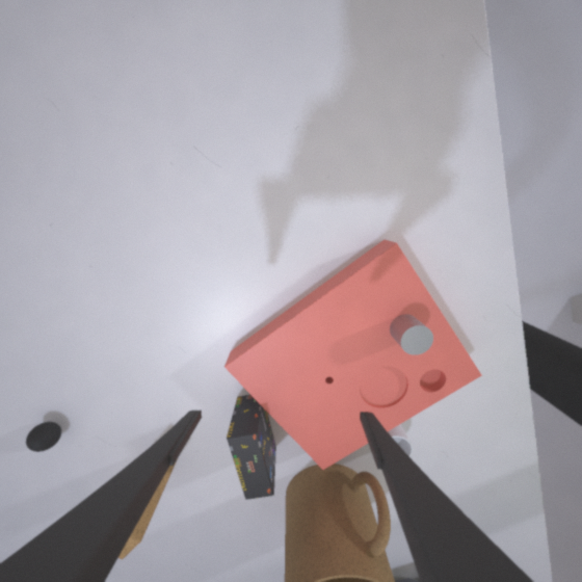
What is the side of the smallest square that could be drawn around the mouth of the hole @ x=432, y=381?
2 centimetres
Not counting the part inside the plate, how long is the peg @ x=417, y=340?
2 centimetres
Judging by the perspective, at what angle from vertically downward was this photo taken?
16 deg
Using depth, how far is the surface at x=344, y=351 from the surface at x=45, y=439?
29 centimetres
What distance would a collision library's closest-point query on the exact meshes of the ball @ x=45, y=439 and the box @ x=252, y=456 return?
17 centimetres
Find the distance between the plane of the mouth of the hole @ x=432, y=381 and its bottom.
1 centimetre
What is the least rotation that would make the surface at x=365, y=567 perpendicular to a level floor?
1 deg
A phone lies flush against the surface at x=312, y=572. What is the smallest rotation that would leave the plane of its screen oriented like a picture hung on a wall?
1 deg
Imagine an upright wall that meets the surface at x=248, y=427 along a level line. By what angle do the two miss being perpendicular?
90 deg
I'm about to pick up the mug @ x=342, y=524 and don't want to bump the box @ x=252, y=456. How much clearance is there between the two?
4 centimetres
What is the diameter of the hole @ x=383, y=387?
4 centimetres
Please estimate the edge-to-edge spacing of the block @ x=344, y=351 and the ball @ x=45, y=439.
19 centimetres
